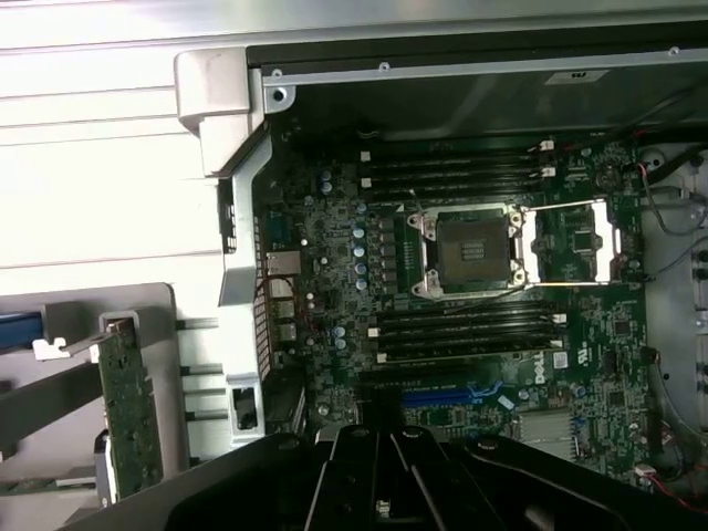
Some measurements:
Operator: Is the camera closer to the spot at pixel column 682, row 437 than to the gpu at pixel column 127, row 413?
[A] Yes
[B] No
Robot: B
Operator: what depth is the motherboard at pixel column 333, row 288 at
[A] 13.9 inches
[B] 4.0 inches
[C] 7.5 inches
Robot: A
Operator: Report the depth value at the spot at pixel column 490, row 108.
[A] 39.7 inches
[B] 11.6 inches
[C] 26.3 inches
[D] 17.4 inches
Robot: B
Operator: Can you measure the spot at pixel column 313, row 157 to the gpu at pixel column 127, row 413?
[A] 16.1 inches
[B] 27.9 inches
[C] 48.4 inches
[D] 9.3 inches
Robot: D
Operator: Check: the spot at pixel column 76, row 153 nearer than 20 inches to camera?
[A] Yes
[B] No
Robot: A
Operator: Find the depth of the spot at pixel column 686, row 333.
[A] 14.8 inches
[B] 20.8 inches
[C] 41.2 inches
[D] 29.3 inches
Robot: A
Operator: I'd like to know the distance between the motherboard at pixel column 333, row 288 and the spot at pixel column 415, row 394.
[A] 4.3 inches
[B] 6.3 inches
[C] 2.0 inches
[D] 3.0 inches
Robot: A
